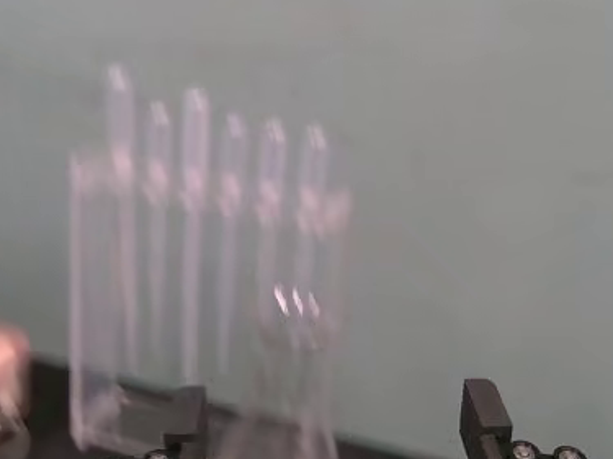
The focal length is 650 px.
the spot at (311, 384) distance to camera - 0.31 meters
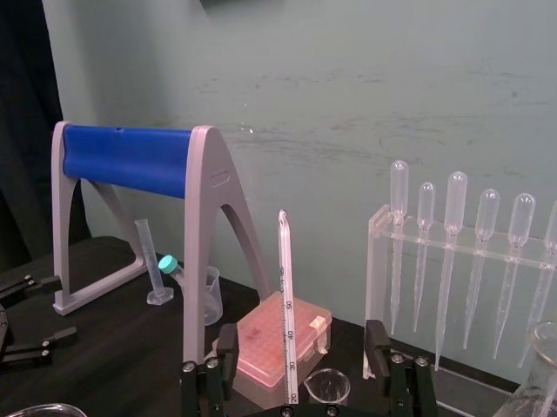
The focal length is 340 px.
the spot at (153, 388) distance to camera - 0.39 meters
